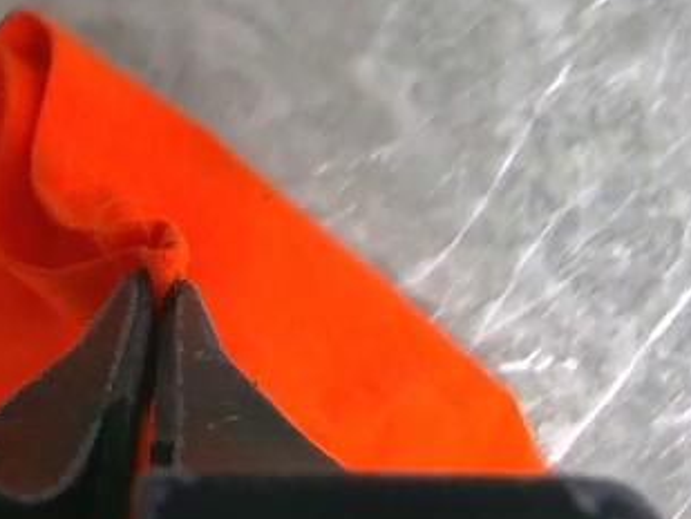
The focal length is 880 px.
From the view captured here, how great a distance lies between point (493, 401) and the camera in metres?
0.307

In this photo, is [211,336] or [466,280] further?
[466,280]

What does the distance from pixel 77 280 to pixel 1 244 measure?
0.76 inches

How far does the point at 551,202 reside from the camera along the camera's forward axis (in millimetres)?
296

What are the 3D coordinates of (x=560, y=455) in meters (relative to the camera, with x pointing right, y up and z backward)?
(0.080, -0.074, -0.360)

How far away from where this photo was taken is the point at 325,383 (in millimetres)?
250

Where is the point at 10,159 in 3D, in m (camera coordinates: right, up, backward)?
(-0.071, 0.021, -0.176)

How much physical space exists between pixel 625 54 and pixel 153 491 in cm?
28.1

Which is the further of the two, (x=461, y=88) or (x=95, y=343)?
(x=461, y=88)

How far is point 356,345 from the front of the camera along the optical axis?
254 millimetres

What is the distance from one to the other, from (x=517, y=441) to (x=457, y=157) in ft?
0.363

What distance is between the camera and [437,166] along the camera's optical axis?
0.261 meters

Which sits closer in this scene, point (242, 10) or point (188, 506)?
point (188, 506)

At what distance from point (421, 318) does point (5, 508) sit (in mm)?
233

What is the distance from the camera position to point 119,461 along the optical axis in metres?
0.077

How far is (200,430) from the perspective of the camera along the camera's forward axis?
8.4 centimetres

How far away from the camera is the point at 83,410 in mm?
87

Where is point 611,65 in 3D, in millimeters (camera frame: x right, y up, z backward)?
(82, 61, -286)

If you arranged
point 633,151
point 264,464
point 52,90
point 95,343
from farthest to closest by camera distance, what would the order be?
point 633,151
point 52,90
point 95,343
point 264,464

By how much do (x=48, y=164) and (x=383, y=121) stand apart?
0.324 ft

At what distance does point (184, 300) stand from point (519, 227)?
0.182 meters

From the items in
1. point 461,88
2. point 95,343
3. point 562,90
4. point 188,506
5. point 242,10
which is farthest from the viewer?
point 562,90

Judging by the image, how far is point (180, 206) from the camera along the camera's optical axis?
205 millimetres
